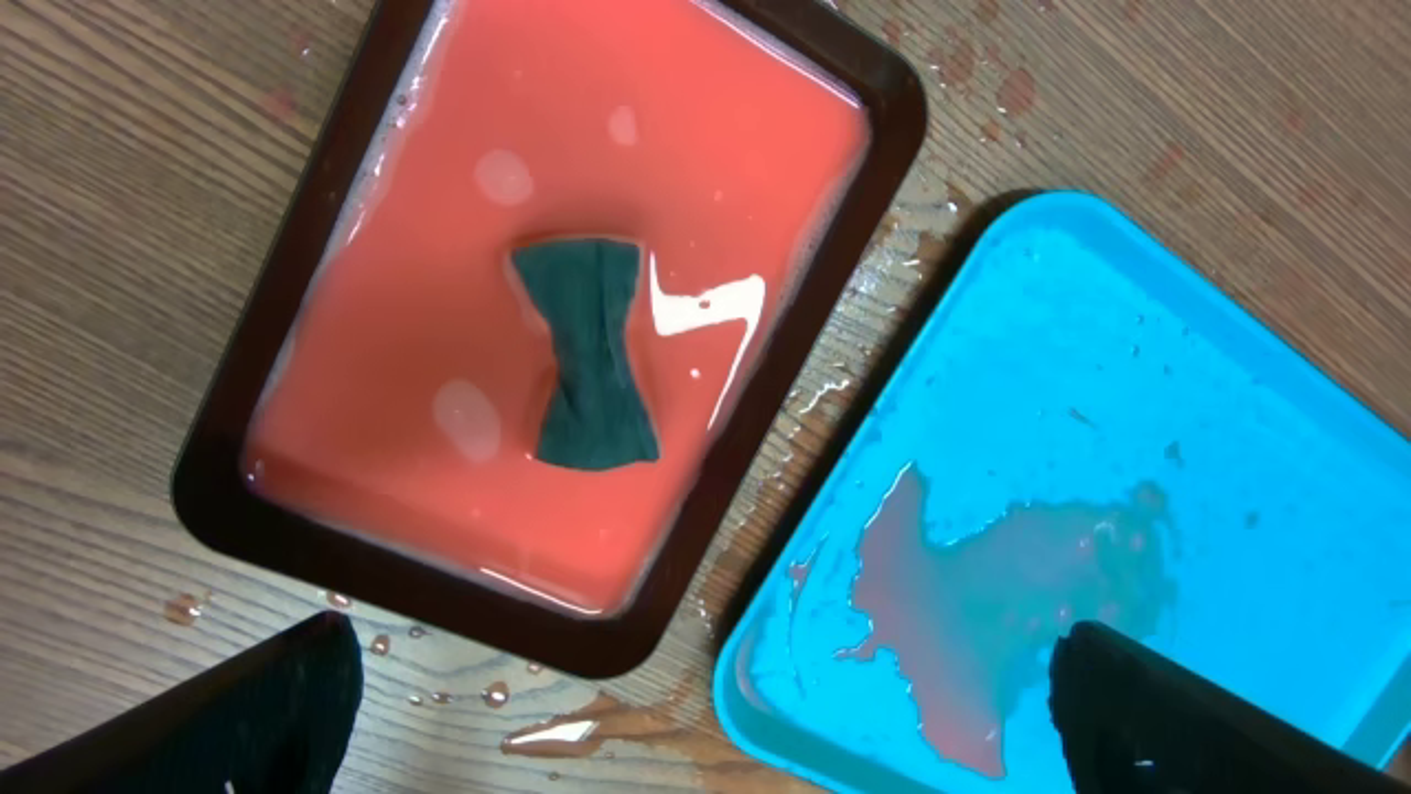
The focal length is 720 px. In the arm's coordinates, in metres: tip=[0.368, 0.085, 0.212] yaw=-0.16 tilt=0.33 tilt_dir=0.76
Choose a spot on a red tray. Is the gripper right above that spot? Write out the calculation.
Red tray: pixel (263, 331)
Spot straight below the gripper: (604, 391)
Error right in the picture ~ -0.121 m
Error up in the picture ~ 0.023 m
Picture right, in the arm's axes = (cos(yaw), sin(yaw)) = (cos(-0.16), sin(-0.16)) = (0.987, -0.159)
Picture up, in the arm's axes = (-sin(yaw), cos(yaw)) = (0.159, 0.987)
Move = error right * picture right + error up * picture up = -0.121 * (0.987, -0.159) + 0.023 * (0.159, 0.987) = (-0.116, 0.042) m
Target = tip + move = (0.368, 0.085) + (-0.116, 0.042) = (0.252, 0.127) m
Distance to move = sqrt((-0.116)**2 + 0.042**2) = 0.123 m
Lined up (within 0.02 m)? 0.123 >= 0.02, so no
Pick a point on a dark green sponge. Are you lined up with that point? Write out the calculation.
Dark green sponge: pixel (589, 351)
Spot straight below the gripper: (604, 391)
Error right in the picture ~ -0.006 m
Error up in the picture ~ 0.015 m
Picture right, in the arm's axes = (cos(yaw), sin(yaw)) = (cos(-0.16), sin(-0.16)) = (0.987, -0.159)
Picture up, in the arm's axes = (-sin(yaw), cos(yaw)) = (0.159, 0.987)
Move = error right * picture right + error up * picture up = -0.006 * (0.987, -0.159) + 0.015 * (0.159, 0.987) = (-0.004, 0.016) m
Target = tip + move = (0.368, 0.085) + (-0.004, 0.016) = (0.364, 0.101) m
Distance to move = sqrt((-0.004)**2 + 0.016**2) = 0.016 m
Lined up (within 0.02 m)? 0.016 < 0.02, so yes
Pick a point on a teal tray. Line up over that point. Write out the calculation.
Teal tray: pixel (1235, 331)
Spot straight below the gripper: (604, 391)
Error right in the picture ~ 0.306 m
Error up in the picture ~ 0.019 m
Picture right, in the arm's axes = (cos(yaw), sin(yaw)) = (cos(-0.16), sin(-0.16)) = (0.987, -0.159)
Picture up, in the arm's axes = (-sin(yaw), cos(yaw)) = (0.159, 0.987)
Move = error right * picture right + error up * picture up = 0.306 * (0.987, -0.159) + 0.019 * (0.159, 0.987) = (0.305, -0.030) m
Target = tip + move = (0.368, 0.085) + (0.305, -0.030) = (0.673, 0.055) m
Distance to move = sqrt(0.305**2 + (-0.030)**2) = 0.306 m
Already lined up (within 0.02 m)? 0.306 >= 0.02, so no
